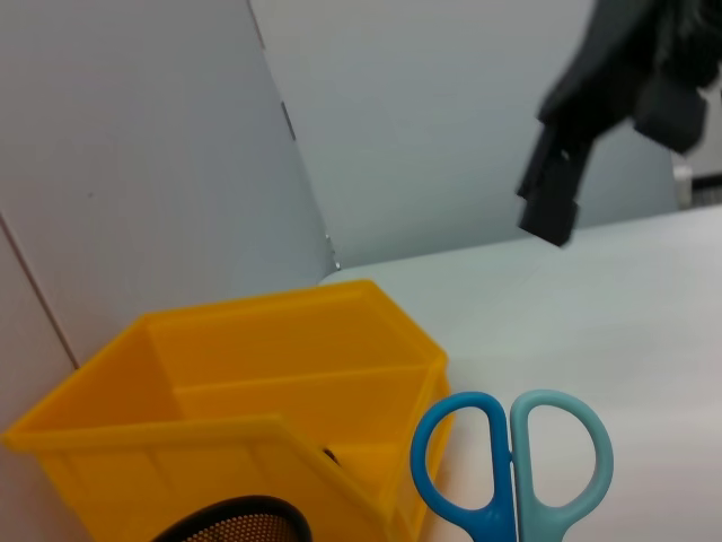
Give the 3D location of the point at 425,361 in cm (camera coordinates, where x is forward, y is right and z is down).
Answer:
(42.7, 4.5, 5.5)

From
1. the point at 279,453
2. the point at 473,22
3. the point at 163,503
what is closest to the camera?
the point at 279,453

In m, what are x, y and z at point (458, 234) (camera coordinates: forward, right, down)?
(0.810, 0.124, -0.046)

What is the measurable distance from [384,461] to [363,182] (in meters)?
0.421

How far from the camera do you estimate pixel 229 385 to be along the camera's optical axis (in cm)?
48.7

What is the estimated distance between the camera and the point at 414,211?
31.85 inches

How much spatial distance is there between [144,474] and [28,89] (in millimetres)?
267

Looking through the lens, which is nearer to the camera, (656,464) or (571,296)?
(656,464)

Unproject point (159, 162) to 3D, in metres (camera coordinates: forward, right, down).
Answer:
(0.570, -0.160, -0.092)

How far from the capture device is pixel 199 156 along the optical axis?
24.48 inches

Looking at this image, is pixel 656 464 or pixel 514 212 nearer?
pixel 656 464

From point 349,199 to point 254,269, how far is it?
187 millimetres

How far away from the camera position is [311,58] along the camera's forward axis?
755mm

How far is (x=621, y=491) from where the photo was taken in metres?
0.368

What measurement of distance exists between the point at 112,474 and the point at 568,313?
1.182 ft

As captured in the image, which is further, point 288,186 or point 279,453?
point 288,186

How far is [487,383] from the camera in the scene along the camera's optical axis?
0.499 meters

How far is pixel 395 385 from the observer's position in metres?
0.436

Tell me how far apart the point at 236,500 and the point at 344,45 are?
56.7cm

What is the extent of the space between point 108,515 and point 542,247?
469mm

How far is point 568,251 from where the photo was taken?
2.168ft

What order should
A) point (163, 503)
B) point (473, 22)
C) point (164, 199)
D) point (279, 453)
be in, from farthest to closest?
point (473, 22) → point (164, 199) → point (163, 503) → point (279, 453)

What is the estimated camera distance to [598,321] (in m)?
0.529
